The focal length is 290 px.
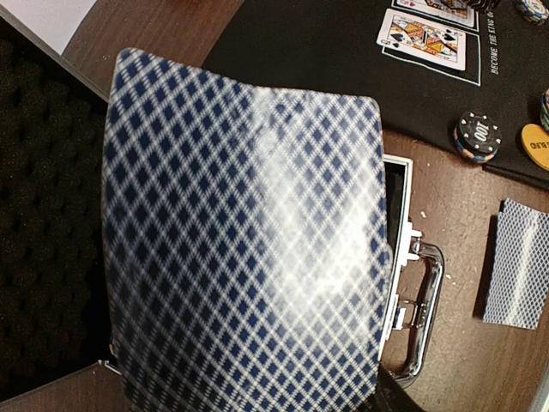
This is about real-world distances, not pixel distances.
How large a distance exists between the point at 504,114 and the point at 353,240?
0.240 m

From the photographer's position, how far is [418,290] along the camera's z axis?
188mm

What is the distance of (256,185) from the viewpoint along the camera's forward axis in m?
0.055

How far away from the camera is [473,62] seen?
203 mm

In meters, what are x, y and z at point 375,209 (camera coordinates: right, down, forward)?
(0.021, -0.001, 0.062)

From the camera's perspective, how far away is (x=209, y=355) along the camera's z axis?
51 millimetres

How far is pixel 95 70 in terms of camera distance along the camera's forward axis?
298mm

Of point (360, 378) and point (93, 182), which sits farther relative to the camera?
point (93, 182)

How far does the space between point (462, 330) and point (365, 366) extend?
0.170m

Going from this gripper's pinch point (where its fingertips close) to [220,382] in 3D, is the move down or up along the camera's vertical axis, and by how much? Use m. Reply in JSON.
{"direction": "up", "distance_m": 0.017}

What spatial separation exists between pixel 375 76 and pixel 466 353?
233 mm

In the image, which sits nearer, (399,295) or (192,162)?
(192,162)

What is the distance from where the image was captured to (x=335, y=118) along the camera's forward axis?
2.38 inches

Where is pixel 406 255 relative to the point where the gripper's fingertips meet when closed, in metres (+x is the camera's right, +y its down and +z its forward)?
(0.075, -0.027, 0.073)

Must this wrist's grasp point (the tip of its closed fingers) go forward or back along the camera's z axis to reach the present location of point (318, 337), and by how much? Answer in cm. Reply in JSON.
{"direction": "back", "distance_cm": 3.6}

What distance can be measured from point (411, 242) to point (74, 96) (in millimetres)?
238

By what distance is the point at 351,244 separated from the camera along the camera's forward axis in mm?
60

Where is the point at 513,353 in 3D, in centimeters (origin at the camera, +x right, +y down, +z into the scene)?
(18.6, 11.2, 16.2)

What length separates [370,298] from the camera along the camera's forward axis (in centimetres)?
6.1

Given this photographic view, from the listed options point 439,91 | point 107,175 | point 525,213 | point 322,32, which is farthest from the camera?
point 322,32

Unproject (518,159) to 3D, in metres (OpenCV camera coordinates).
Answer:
(0.196, -0.046, 0.182)

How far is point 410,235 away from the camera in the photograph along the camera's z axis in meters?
0.168

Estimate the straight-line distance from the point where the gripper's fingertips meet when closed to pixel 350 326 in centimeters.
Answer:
4.6

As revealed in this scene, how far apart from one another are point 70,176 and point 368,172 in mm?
187

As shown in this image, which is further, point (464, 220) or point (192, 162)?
point (464, 220)

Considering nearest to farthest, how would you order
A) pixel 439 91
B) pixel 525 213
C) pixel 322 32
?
pixel 525 213
pixel 439 91
pixel 322 32

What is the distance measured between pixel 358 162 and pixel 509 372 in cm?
24.0
